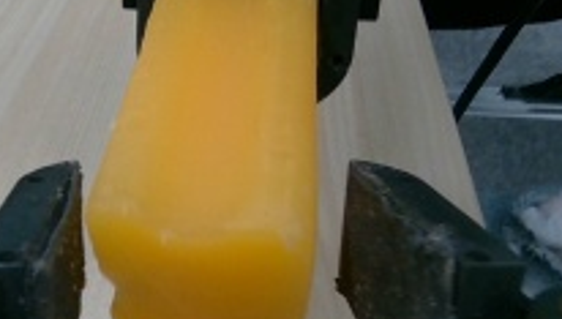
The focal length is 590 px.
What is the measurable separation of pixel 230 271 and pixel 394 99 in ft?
0.680

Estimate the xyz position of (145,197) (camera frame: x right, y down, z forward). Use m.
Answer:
(-0.020, 0.006, 0.085)

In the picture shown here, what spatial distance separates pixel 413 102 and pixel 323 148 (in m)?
0.054

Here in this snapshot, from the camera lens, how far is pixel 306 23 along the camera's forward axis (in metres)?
0.117

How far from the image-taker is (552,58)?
1772mm

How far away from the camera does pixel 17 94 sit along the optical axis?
0.257m

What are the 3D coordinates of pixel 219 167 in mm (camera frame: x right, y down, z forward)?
(-10, 1, 91)

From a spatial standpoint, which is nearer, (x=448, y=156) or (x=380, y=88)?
(x=448, y=156)

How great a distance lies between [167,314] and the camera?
3.50 inches

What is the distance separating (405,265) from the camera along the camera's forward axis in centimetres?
8.5

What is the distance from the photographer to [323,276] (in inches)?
7.92

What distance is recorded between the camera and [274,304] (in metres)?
0.087

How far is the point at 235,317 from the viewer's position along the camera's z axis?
0.291ft

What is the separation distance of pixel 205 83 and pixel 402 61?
214 millimetres

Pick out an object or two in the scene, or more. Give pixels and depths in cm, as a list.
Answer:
- orange block (216, 151): 9.4 cm

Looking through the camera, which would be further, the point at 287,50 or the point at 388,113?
the point at 388,113

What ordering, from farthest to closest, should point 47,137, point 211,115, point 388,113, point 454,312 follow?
point 388,113 → point 47,137 → point 211,115 → point 454,312

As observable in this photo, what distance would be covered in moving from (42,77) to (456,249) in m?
0.239
